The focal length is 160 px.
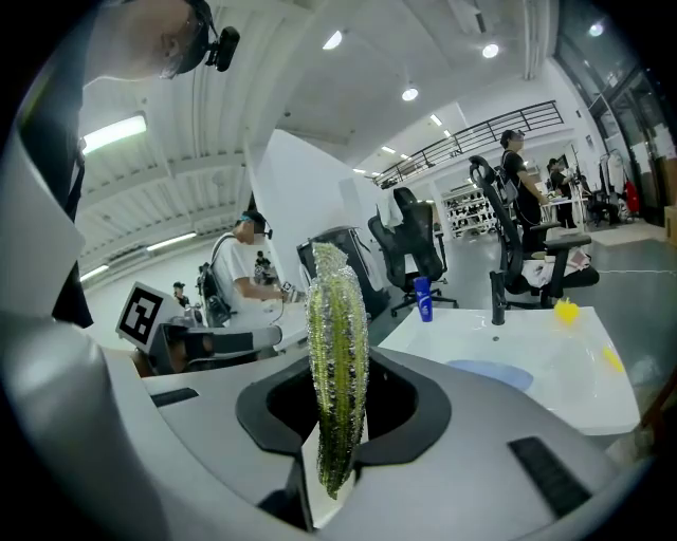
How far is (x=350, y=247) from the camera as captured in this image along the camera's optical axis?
1606 millimetres

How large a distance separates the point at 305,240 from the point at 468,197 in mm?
5684

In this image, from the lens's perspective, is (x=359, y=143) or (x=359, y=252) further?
(x=359, y=143)

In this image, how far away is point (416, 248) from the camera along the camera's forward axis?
122.5cm

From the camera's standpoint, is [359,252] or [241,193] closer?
[359,252]

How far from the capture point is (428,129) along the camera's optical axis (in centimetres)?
421.5

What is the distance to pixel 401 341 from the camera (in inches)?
20.55

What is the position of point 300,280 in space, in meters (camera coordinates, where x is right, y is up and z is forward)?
(-0.508, -0.129, 1.764)

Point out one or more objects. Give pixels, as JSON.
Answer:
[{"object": "plate", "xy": [491, 375]}]

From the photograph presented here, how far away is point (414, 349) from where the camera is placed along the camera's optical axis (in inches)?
18.48

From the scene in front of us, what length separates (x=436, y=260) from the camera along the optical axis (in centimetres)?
121.0

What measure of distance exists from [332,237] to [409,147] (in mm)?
6134

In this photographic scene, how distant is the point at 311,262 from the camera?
5.508 ft

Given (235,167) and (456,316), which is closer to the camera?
(456,316)

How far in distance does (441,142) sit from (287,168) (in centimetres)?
561.3

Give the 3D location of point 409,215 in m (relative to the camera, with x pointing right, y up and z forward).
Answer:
(0.490, 0.416, 1.147)

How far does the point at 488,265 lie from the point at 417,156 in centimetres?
518.0

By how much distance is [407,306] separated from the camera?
173.7 cm
